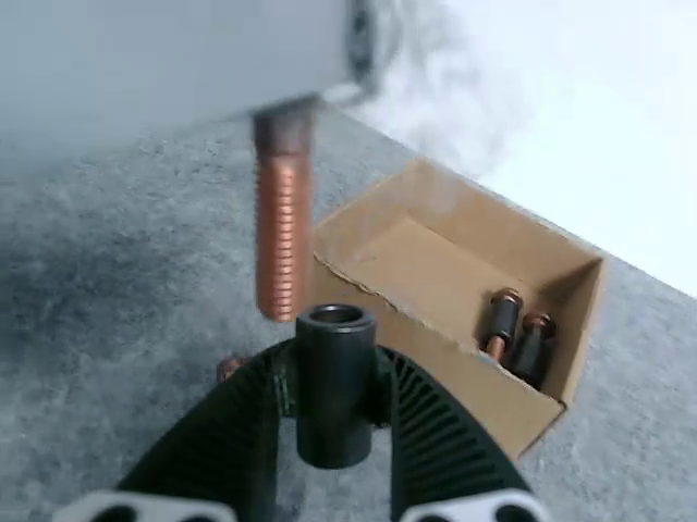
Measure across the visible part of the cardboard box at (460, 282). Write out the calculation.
Physical size ~ 15.4 cm
Opposite edges: (354, 200), (579, 374)
Size in pixels = sqrt((579 - 354)**2 + (374 - 200)**2) = 284 px
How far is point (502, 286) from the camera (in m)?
0.355
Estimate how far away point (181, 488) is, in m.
0.075
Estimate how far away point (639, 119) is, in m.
0.386
